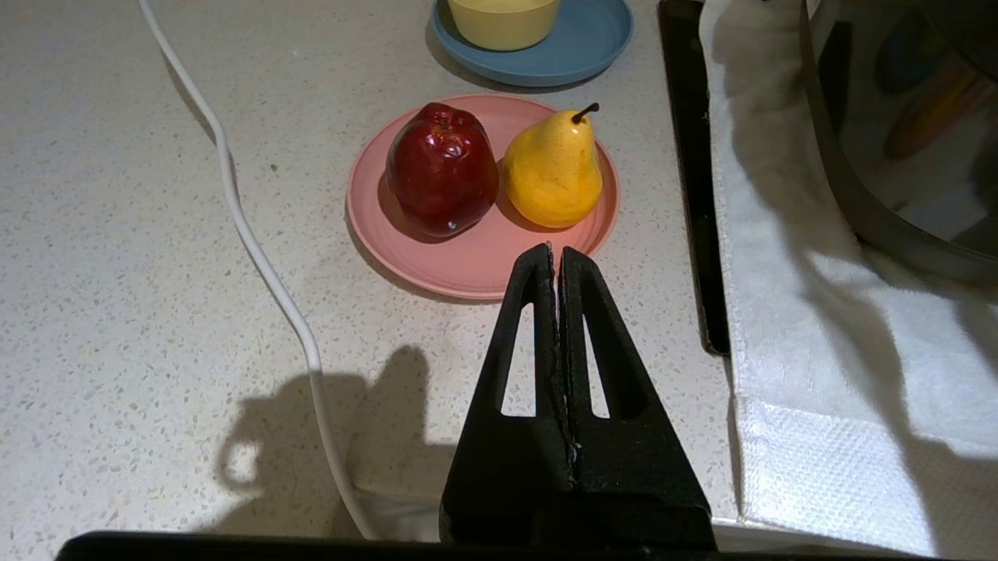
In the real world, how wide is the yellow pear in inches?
roughly 2.5 in
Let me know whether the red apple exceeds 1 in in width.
yes
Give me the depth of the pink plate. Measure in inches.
roughly 14.2 in
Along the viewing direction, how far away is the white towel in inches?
roughly 13.1 in
